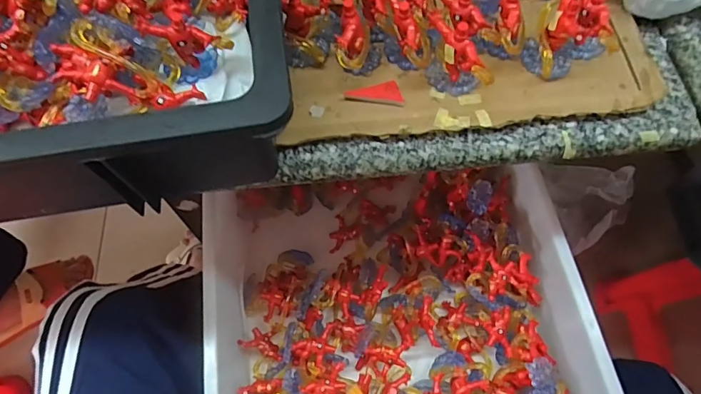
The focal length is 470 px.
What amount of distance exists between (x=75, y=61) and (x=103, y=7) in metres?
0.039

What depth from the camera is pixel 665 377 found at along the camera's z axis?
501 mm

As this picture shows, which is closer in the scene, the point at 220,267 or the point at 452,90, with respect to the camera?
the point at 452,90

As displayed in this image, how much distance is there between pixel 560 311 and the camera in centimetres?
44.4

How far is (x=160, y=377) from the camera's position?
0.387m

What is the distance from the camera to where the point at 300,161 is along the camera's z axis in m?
0.322

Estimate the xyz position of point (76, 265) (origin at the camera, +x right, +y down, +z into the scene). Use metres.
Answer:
(-0.532, 0.134, 0.904)

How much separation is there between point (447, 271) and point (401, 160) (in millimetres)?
226

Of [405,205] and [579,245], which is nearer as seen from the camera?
[405,205]

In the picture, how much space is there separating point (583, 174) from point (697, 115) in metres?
0.838

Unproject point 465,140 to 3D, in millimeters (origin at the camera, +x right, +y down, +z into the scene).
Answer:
(81, -40, 326)

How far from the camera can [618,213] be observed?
109.1 centimetres

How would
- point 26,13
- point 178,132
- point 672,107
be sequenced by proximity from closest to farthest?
point 178,132 < point 26,13 < point 672,107

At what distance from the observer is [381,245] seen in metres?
0.543

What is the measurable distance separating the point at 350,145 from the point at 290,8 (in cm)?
10.1

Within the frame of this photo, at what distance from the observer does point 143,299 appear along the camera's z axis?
0.562m

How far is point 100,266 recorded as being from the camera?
1.107 meters

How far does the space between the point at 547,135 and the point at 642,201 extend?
87.2 cm

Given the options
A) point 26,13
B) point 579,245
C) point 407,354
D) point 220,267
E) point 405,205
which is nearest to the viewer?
point 26,13

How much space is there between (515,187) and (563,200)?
0.617 meters

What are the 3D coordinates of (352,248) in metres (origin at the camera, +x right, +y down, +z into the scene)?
(0.002, 0.060, 0.547)

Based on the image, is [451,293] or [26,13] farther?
[451,293]

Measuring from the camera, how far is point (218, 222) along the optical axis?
0.479m
